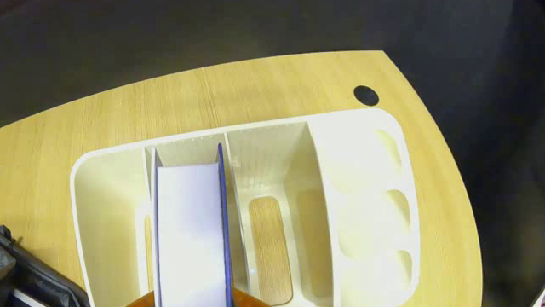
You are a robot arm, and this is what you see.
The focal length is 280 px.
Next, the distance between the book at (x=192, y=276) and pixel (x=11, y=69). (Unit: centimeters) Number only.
52.0
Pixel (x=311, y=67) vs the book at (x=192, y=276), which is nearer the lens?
book at (x=192, y=276)
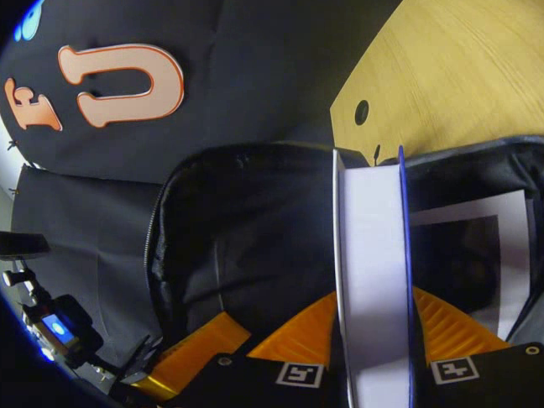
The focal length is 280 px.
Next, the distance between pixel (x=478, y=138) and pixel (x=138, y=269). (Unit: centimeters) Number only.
84.3
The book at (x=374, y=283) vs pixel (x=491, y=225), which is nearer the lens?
book at (x=374, y=283)
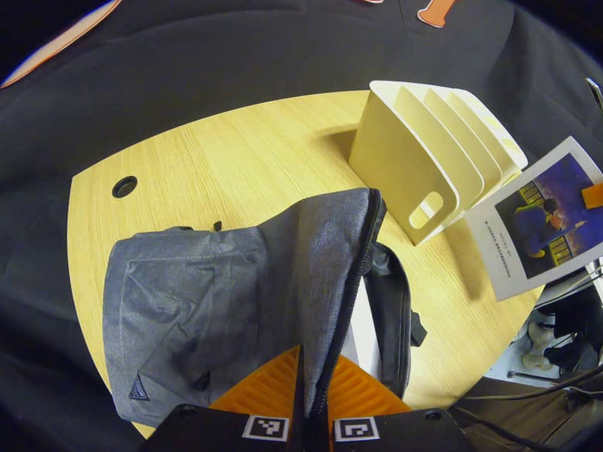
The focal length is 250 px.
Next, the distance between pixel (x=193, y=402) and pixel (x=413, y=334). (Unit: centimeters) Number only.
27.8
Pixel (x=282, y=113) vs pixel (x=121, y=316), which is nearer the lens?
pixel (x=121, y=316)
